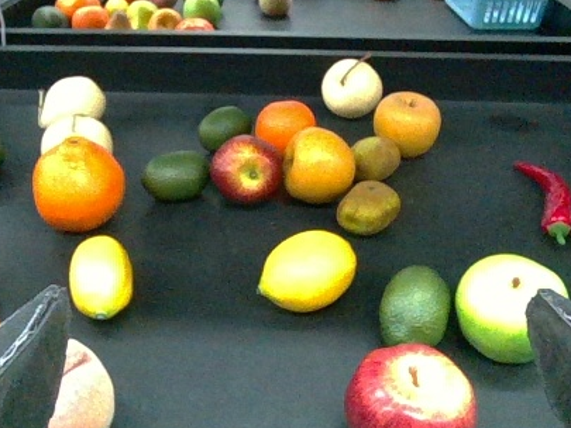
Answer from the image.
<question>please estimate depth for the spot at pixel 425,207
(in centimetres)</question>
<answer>Approximately 67.4 cm.</answer>
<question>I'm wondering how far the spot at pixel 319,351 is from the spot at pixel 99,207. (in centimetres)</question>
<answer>Looks like 27.5 cm.</answer>
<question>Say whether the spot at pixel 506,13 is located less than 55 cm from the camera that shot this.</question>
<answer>no</answer>
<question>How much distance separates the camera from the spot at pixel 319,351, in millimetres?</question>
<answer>485 mm, roughly.</answer>
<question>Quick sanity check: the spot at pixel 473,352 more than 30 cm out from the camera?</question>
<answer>yes</answer>
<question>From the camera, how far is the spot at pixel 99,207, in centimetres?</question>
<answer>It's 58.5 cm away.</answer>
